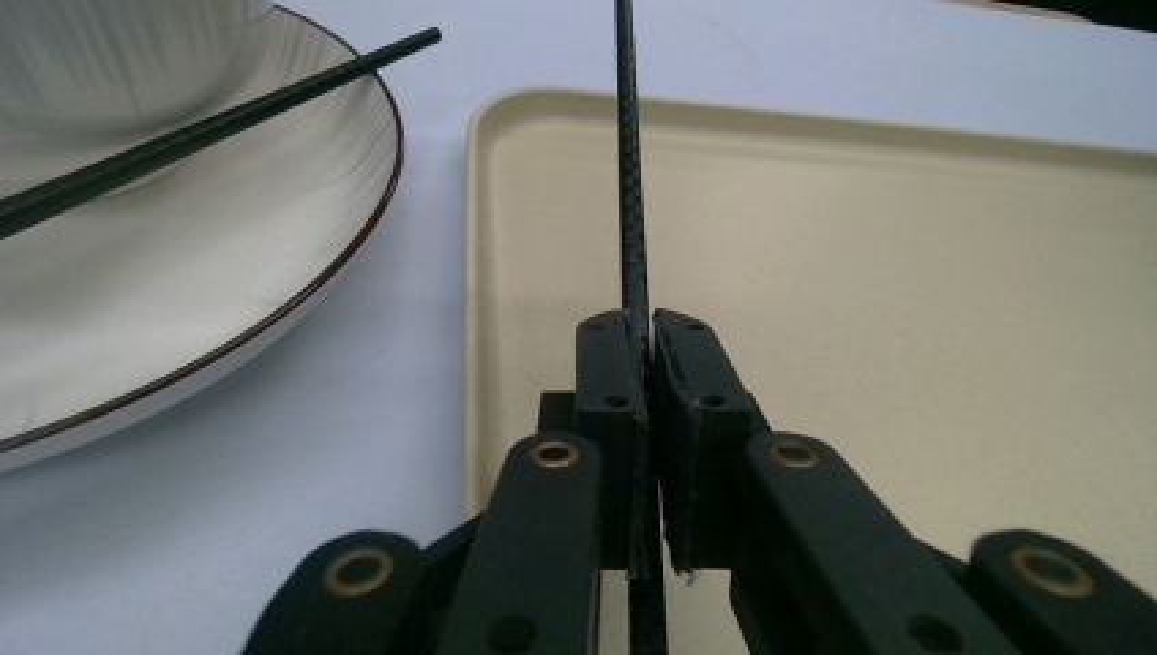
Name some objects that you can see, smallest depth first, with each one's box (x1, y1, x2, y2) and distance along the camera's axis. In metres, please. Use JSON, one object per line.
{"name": "white plate", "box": [0, 11, 404, 469], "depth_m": 0.134}
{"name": "beige tray", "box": [467, 90, 1157, 652], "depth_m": 0.192}

